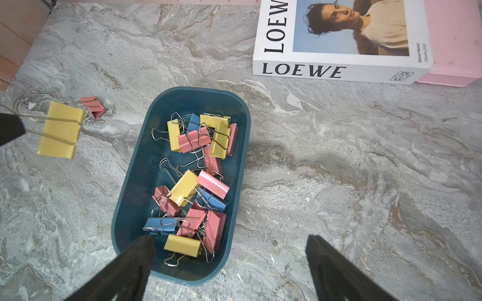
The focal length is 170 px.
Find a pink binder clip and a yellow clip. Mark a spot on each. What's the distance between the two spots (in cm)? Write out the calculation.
Pink binder clip: at (206, 180), depth: about 25.9 cm
Yellow clip: at (183, 191), depth: about 26.5 cm
Difference in the image plane: about 4.2 cm
Depth difference = 26.5 - 25.9 = 0.6 cm
Total distance = sqrt(difference in the image plane^2 + depth difference^2) = sqrt(4.2^2 + 0.6^2) = 4.2 cm
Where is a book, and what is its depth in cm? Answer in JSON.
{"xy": [344, 40], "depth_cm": 28.6}
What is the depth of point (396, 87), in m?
0.293
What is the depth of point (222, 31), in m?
0.380
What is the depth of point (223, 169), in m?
0.293
